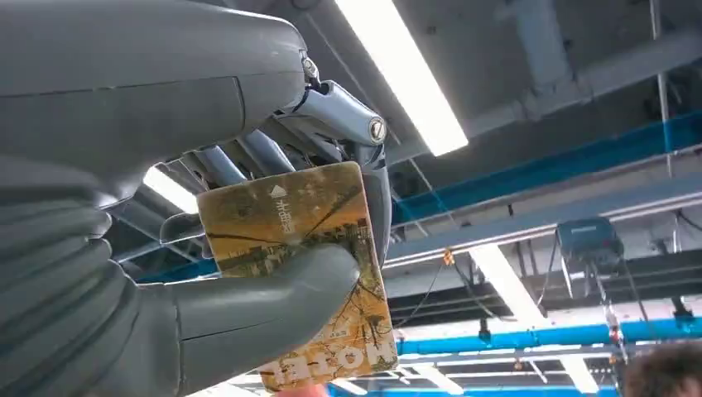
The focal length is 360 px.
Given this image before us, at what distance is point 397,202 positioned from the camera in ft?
9.065
